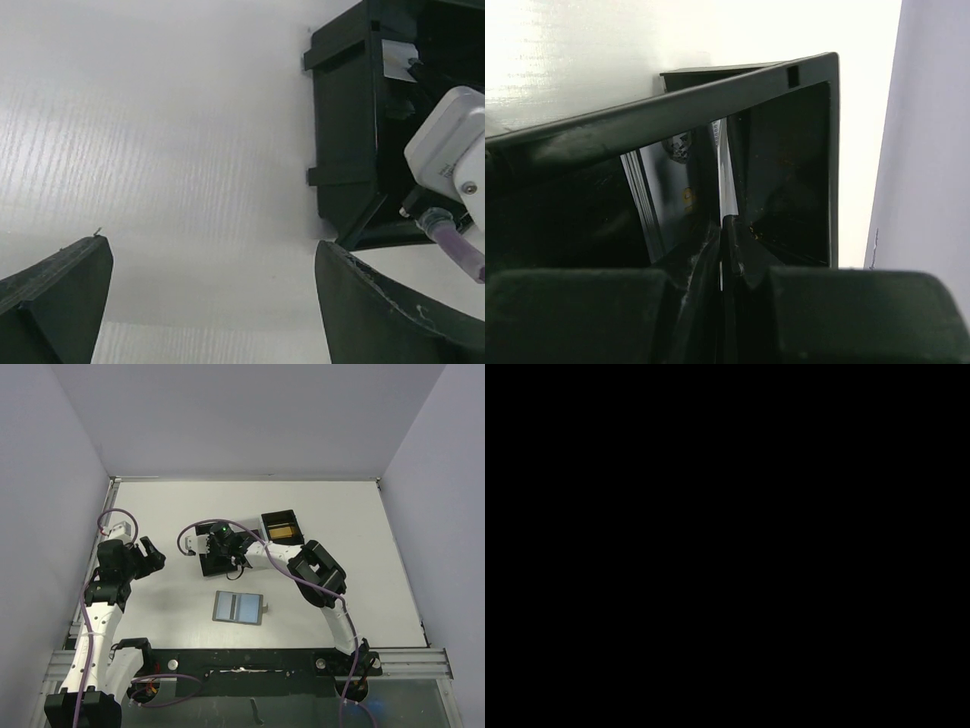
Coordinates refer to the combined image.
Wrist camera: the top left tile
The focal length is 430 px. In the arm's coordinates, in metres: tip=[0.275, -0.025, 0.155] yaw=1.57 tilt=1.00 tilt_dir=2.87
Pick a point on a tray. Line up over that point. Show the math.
Tray: at (351, 92)
Spot straight below the gripper: (133, 232)
Error right in the picture ≈ 0.135 m
Error up in the picture ≈ 0.096 m
Picture right, in the arm's axes = (cos(yaw), sin(yaw)) = (cos(1.57), sin(1.57)) = (0.001, 1.000)
Picture up, in the arm's axes = (-sin(yaw), cos(yaw)) = (-1.000, 0.001)
Move = error right × picture right + error up × picture up = 0.135 × (0.001, 1.000) + 0.096 × (-1.000, 0.001) = (-0.096, 0.135) m
New position = tip + move = (0.275, -0.025) + (-0.096, 0.135) = (0.179, 0.110) m
Distance to move = √((-0.096)² + 0.135²) = 0.166 m
Lined up before moving (within 0.02 m)? 0.166 ≥ 0.02, so no
